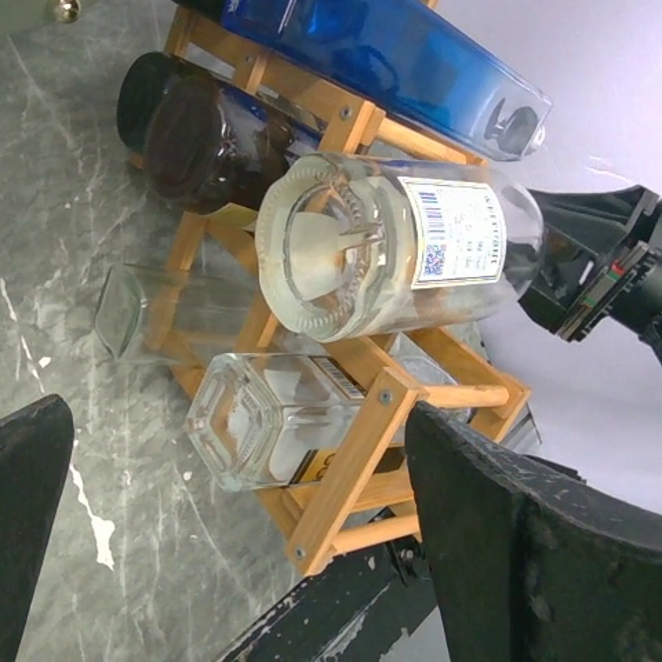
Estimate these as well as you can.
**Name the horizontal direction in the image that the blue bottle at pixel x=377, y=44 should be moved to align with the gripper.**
Left.

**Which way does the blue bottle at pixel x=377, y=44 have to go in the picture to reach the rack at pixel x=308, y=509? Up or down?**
Down.

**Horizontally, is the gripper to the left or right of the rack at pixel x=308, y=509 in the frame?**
Left.

